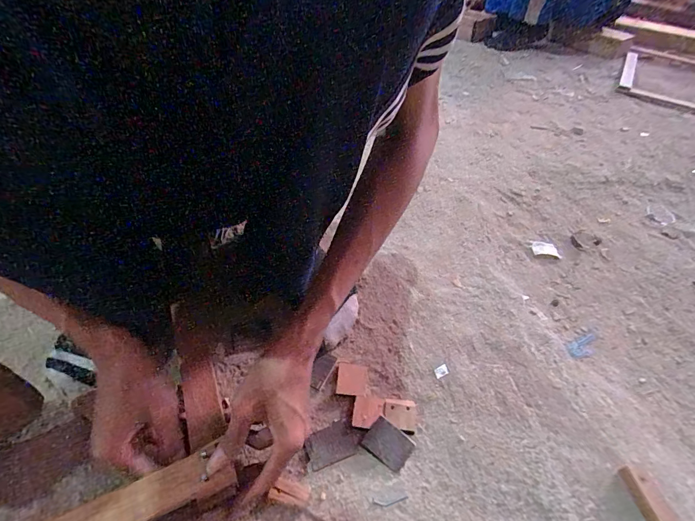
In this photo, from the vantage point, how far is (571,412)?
0.446 meters

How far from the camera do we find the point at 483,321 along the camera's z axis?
534mm

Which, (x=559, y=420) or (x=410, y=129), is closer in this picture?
(x=410, y=129)

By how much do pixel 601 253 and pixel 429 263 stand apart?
0.327 meters

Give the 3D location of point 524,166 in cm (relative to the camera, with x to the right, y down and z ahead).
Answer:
(38.2, -20.4, 82.2)

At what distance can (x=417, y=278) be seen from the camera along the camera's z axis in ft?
1.894

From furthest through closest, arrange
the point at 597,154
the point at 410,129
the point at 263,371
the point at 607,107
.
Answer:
the point at 607,107, the point at 597,154, the point at 410,129, the point at 263,371

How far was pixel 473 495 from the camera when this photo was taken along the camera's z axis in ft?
1.256

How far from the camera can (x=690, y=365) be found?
525mm

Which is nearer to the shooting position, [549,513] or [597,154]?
[549,513]

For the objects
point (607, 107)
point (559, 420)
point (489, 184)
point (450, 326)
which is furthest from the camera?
point (607, 107)

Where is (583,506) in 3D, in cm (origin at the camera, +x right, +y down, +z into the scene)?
(23.6, 24.6, 37.9)

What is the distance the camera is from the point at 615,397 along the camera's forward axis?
471 mm

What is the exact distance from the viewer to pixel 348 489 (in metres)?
0.383

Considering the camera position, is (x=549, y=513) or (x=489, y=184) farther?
(x=489, y=184)

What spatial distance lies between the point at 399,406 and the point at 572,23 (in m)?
1.481

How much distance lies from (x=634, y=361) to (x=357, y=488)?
42.3cm

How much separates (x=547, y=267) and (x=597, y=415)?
0.260 m

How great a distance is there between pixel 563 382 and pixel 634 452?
94 millimetres

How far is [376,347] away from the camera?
19.50 inches

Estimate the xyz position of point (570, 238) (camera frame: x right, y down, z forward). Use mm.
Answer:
(407, -41, 693)

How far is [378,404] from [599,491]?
237mm

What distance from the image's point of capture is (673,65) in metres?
1.348
